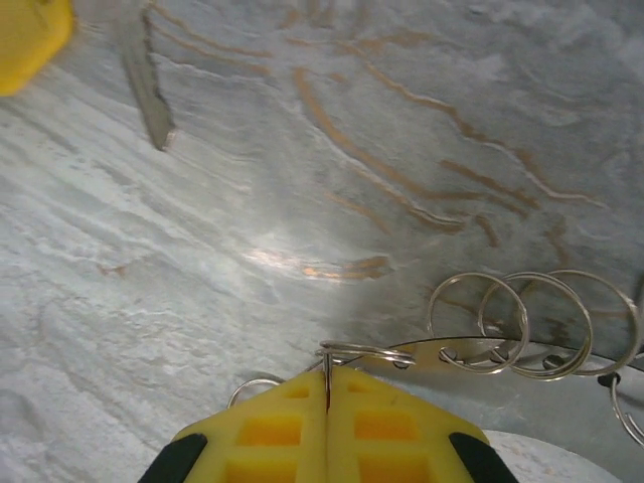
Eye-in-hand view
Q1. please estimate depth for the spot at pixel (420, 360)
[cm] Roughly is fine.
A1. About 11 centimetres

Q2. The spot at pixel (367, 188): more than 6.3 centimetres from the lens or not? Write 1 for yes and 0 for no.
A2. 1

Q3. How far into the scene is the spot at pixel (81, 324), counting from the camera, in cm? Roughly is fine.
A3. About 14 centimetres

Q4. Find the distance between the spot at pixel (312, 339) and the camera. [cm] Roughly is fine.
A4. About 11 centimetres

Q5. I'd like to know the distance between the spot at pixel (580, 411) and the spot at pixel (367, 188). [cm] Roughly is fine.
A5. About 8 centimetres

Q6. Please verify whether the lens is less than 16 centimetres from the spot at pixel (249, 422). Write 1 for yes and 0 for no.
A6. 1

